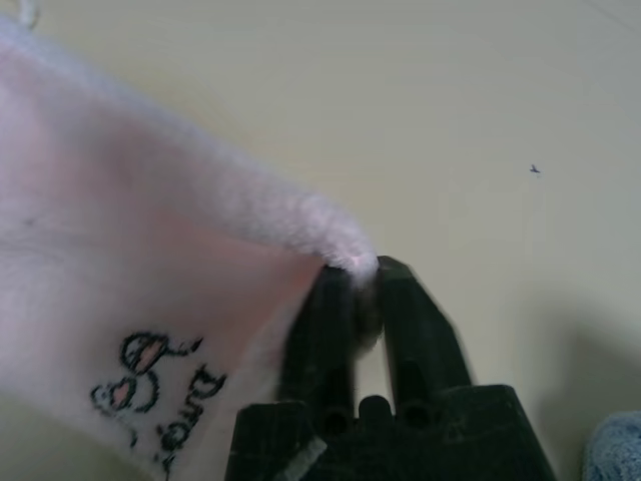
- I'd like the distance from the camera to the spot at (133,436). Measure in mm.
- The depth is 123 mm.
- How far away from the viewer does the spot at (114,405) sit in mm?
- It's 124 mm away.
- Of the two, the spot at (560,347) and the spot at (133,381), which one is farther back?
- The spot at (560,347), by depth.
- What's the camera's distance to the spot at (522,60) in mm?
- Roughly 257 mm from the viewpoint.
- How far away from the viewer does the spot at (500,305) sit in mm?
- Somewhere near 194 mm.
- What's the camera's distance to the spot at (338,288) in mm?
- Roughly 109 mm.
